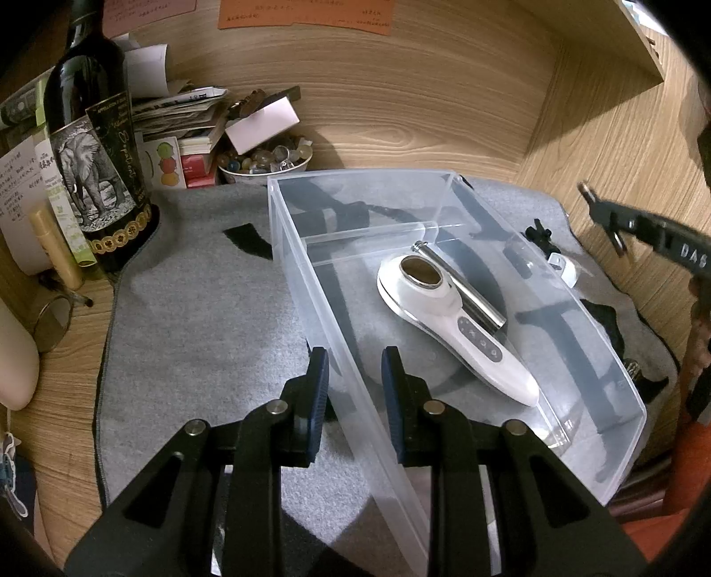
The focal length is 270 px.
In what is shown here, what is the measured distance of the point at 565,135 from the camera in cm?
30.9

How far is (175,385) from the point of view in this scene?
136mm

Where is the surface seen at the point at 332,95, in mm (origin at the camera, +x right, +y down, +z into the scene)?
(-29, -246, 282)

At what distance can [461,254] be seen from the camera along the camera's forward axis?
0.229 m

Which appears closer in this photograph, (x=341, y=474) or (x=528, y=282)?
(x=341, y=474)

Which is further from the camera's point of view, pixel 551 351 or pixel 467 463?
pixel 551 351

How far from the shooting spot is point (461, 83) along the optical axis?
0.294 m

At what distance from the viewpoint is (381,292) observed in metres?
0.173

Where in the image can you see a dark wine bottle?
[98, 147]

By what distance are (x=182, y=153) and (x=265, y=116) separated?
0.088m

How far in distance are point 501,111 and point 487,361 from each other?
0.421m

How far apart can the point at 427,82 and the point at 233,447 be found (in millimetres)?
424

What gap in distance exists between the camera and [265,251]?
0.713 feet

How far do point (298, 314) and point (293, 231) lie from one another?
7.0cm

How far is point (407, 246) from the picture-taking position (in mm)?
246

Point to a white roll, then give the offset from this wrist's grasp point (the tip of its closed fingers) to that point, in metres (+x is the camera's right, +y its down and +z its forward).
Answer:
(567,271), offset (0.236, -0.054, 0.106)

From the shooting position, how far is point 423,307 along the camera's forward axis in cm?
16.1

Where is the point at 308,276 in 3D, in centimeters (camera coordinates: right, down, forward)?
(-2.0, -0.6, 11.7)

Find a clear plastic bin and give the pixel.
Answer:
[311,266]

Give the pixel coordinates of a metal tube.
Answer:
(462, 284)

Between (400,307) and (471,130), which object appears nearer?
(400,307)
